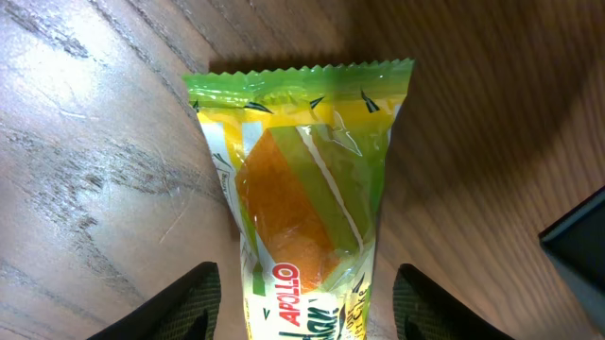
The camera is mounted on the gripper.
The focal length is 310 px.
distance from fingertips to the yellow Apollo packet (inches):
2
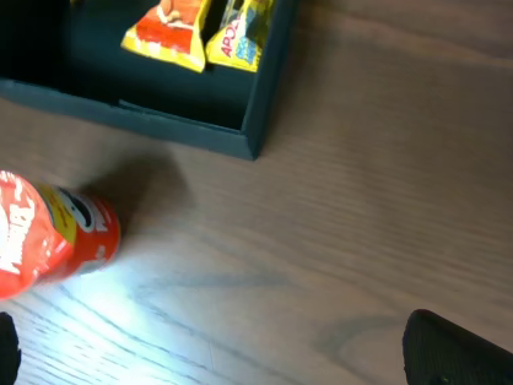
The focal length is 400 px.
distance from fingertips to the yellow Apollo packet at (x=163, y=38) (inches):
10
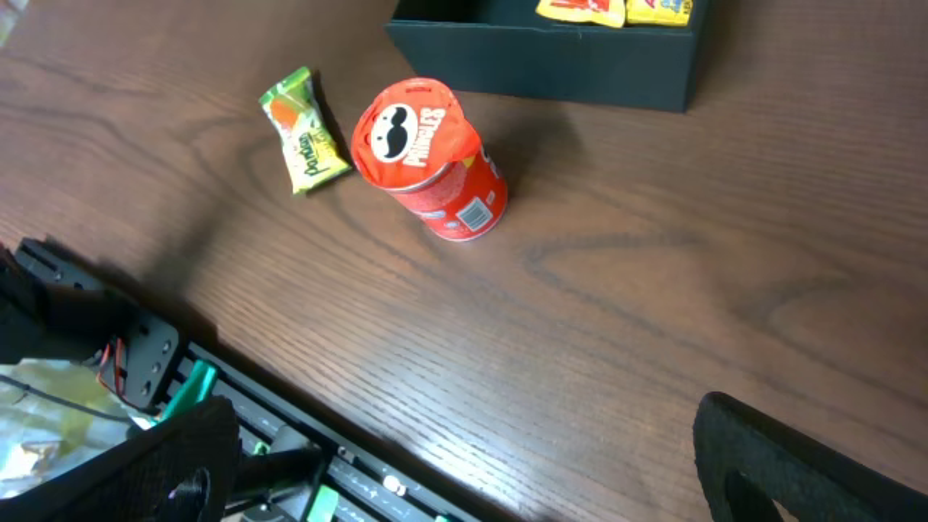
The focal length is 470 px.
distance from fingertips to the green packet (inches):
16
